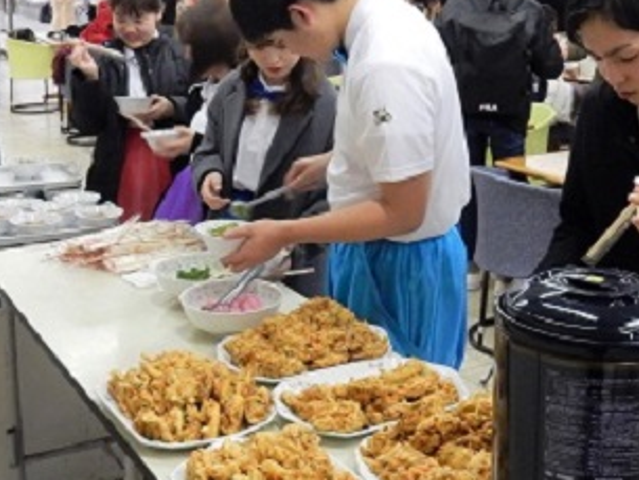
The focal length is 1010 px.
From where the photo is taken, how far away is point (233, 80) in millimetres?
2696

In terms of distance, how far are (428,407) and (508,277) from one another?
7.58ft

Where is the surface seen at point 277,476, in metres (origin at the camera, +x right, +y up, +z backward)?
(-0.06, -0.32, -1.42)

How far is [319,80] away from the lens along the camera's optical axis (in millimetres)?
2578

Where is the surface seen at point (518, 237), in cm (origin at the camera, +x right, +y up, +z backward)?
(73, 1, -372)

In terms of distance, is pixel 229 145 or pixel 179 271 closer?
pixel 179 271

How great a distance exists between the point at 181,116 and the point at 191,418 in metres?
2.17

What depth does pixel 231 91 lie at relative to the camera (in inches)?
106

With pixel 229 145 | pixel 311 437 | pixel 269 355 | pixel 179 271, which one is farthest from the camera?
pixel 229 145

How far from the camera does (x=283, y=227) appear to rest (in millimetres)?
1974

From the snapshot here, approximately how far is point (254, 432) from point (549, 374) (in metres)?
0.68

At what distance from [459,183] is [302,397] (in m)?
0.68

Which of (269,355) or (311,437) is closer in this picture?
(311,437)

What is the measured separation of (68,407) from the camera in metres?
2.96

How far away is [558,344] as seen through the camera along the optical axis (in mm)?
1034

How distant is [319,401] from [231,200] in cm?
118

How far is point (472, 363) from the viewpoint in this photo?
13.4 ft

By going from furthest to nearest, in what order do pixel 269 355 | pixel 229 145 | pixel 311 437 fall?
pixel 229 145
pixel 269 355
pixel 311 437

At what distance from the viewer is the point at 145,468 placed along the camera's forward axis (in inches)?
61.2

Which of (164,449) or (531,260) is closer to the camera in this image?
(164,449)

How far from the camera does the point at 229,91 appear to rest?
269 centimetres

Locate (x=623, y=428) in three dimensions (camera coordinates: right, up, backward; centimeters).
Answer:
(31, -19, -105)

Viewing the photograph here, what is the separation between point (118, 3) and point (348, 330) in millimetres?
2197
